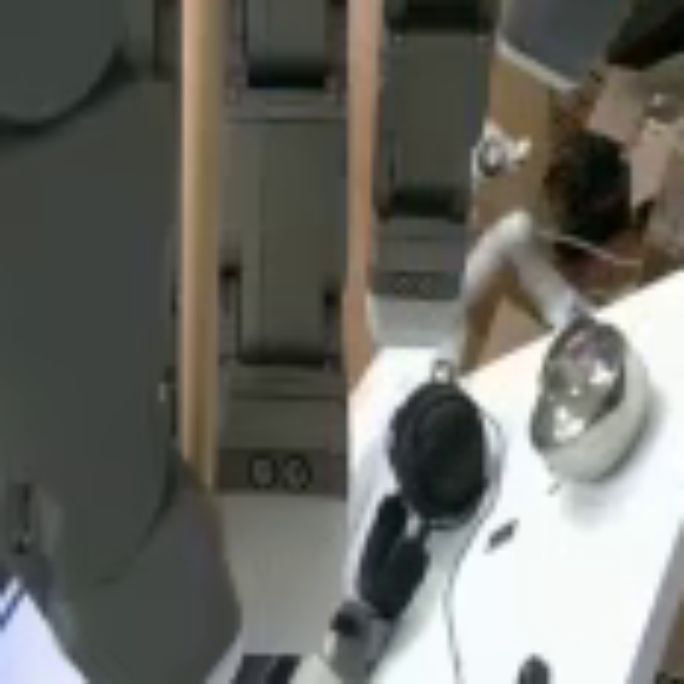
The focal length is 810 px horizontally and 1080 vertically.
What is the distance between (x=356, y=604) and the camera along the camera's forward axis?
973 millimetres

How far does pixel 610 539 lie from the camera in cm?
68.3

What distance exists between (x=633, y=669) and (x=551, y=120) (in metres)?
2.943

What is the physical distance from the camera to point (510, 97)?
129.49 inches

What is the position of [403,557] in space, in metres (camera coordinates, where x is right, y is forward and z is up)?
(0.063, 0.889, -0.171)

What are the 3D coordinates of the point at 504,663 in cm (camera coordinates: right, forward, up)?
(13.3, 71.2, -20.1)

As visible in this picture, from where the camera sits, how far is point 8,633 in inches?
31.56

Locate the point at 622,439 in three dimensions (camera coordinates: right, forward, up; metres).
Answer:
(0.229, 0.710, -0.059)

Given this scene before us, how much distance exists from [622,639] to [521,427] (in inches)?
12.62

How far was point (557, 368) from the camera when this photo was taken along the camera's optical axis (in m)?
0.789

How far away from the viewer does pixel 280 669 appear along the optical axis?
844 mm

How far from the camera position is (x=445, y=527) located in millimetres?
922

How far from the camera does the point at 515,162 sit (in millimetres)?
2857

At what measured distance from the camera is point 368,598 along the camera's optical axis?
3.033ft
